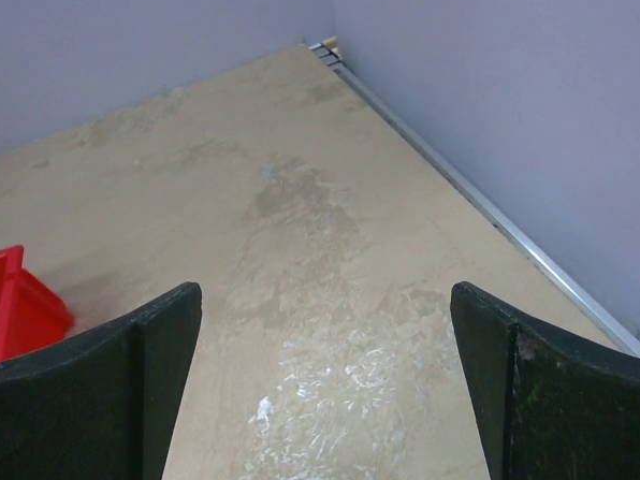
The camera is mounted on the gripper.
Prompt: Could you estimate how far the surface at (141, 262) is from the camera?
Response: 41.4 cm

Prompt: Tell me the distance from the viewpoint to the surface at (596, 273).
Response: 34.9 cm

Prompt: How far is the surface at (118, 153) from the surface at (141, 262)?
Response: 20.1 cm

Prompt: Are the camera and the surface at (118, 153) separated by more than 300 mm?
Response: yes

